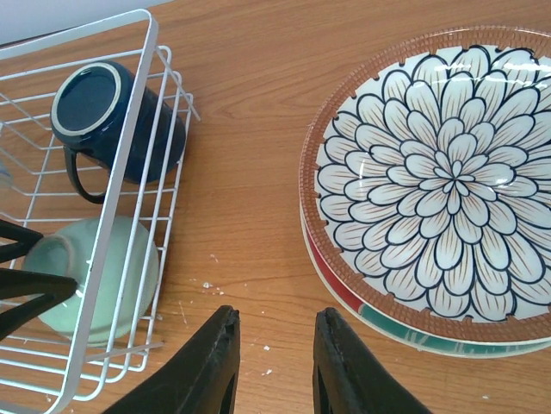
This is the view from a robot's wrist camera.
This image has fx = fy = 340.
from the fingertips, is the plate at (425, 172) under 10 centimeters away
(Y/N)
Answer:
N
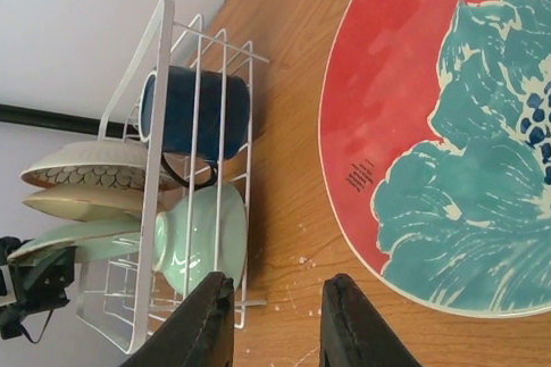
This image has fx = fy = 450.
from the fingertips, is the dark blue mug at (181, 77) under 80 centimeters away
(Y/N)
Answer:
Y
